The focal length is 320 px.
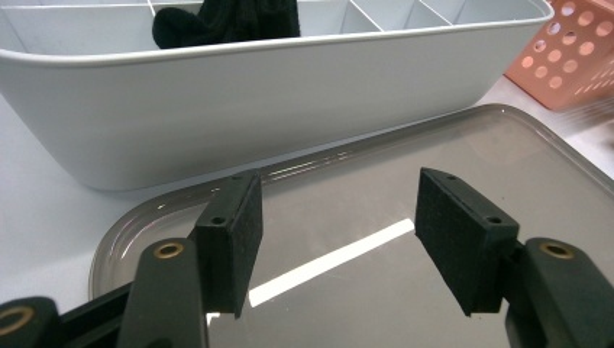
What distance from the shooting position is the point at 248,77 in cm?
12.5

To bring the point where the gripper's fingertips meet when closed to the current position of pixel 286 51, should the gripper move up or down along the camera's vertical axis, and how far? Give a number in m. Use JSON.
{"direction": "up", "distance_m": 0.055}

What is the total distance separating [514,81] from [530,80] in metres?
0.014

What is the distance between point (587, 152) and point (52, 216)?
1.170 feet

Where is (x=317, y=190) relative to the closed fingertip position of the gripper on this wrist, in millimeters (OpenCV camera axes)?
(-4, 2, 62)

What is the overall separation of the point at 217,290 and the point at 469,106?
25.4 cm

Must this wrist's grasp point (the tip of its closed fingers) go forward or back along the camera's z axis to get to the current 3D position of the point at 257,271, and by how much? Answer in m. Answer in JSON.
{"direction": "forward", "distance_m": 0.028}

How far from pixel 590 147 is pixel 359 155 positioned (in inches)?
8.12

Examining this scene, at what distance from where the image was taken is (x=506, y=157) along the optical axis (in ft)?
0.736

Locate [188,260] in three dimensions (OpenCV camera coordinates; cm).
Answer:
(-2.3, 1.7, 6.0)

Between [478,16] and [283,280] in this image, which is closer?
[283,280]

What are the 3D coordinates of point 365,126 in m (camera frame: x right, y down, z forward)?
(0.037, -0.030, 0.200)

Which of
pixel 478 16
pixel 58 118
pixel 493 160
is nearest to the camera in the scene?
pixel 58 118

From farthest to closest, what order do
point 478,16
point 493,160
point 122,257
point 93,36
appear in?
point 478,16 > point 493,160 > point 93,36 > point 122,257

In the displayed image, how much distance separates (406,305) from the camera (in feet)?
0.473

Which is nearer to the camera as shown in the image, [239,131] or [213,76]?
[213,76]

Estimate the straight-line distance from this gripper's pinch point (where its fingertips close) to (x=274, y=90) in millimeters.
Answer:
55

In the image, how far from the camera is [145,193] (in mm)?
154

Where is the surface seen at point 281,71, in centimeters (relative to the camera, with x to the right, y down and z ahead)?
(-1.1, -4.2, 13.0)

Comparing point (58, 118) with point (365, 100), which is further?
point (365, 100)

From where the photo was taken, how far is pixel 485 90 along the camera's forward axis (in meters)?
0.240

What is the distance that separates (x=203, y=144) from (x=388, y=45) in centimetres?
9.7

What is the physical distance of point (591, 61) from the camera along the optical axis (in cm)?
24.1

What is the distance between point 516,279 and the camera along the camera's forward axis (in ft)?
0.213

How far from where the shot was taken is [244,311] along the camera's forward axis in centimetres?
13.0

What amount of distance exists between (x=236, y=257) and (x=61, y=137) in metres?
0.093

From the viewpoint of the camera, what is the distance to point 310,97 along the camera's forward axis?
151mm
